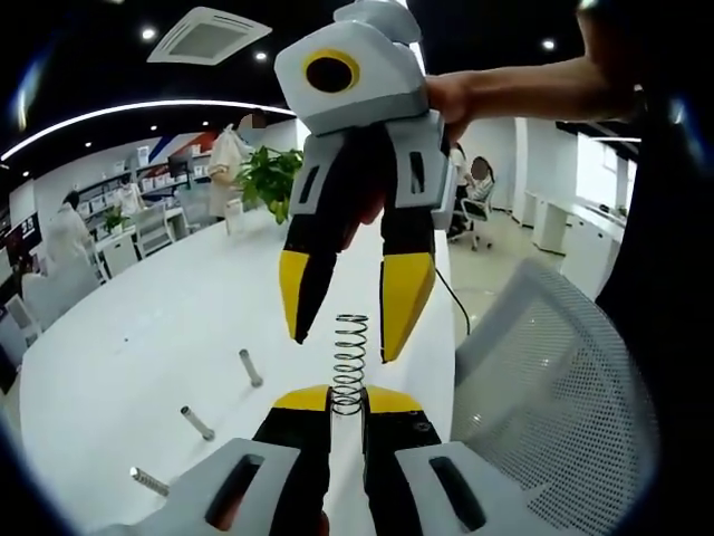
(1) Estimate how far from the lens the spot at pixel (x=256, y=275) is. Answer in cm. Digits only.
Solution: 55.3
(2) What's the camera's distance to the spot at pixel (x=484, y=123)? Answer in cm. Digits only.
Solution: 390.8
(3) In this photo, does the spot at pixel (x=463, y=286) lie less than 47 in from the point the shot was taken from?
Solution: no
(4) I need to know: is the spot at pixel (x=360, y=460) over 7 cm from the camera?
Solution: yes
